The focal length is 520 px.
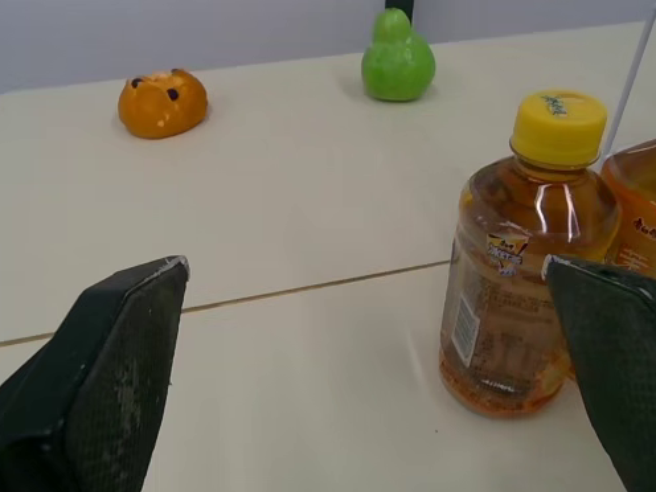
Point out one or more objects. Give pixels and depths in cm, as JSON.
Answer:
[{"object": "yellow-capped bottle", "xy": [520, 275], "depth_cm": 19.9}]

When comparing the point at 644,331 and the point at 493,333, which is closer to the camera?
the point at 644,331

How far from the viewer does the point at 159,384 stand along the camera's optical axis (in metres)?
0.084

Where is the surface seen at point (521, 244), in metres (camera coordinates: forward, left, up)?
(0.195, -0.072, 0.001)

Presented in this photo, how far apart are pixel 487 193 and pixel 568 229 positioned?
0.033 m

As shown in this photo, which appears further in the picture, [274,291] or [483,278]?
[274,291]

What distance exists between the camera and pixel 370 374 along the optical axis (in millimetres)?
278

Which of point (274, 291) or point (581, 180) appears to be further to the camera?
point (274, 291)

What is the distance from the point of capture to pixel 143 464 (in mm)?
77

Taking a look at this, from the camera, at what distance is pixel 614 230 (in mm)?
202

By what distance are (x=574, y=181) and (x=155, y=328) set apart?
0.166 m

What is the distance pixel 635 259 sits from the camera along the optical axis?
0.223m

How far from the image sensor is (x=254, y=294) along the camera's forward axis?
0.324m

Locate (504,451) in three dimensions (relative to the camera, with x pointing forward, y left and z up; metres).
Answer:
(0.242, -0.081, -0.094)

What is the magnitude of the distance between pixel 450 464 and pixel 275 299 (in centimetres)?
13.6

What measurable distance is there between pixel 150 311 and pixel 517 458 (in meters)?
0.213

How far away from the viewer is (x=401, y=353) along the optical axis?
28.8 centimetres

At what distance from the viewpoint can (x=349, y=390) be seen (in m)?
0.270
